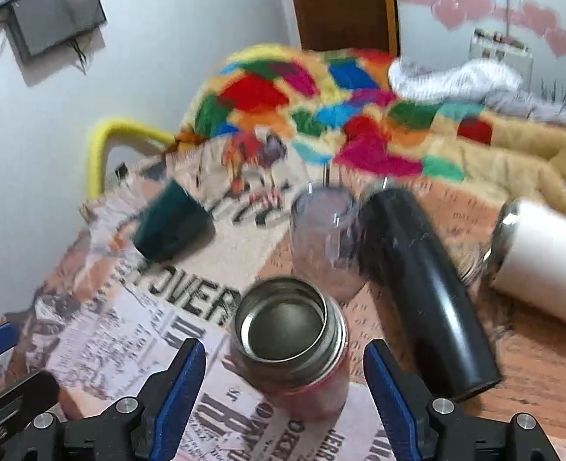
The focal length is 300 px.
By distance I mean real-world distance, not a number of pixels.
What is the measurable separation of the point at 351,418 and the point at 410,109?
69.3cm

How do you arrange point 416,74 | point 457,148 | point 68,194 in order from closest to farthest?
point 457,148
point 416,74
point 68,194

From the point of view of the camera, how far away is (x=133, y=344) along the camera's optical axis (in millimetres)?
276

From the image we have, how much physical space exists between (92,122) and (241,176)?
1021mm

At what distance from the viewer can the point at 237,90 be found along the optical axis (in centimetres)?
70.7

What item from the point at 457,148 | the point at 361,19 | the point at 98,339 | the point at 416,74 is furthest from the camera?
the point at 361,19

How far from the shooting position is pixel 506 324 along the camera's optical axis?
20.9cm

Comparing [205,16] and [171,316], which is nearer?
[171,316]

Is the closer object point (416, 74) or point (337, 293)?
point (337, 293)

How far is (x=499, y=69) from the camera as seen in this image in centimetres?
67.7

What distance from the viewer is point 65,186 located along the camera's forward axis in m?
1.040

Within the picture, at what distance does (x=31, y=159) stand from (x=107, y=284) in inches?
34.89

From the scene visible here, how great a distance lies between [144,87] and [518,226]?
5.215 ft

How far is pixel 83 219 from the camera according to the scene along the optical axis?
3.787 ft

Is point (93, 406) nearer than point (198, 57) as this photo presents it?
Yes

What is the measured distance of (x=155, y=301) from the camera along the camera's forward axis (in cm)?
31.1

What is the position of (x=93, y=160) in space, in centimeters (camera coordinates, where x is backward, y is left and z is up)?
(-110.5, 80.9, 32.8)

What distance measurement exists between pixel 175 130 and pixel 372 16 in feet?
6.160

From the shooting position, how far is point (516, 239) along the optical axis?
0.184 metres

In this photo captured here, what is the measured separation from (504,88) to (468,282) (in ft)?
2.166

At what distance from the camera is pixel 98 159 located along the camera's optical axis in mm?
1117

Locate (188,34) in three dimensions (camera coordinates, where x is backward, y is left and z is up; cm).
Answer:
(-145.0, 53.6, 116.7)

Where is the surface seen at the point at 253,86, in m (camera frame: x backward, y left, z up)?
(-0.709, 0.074, 0.367)
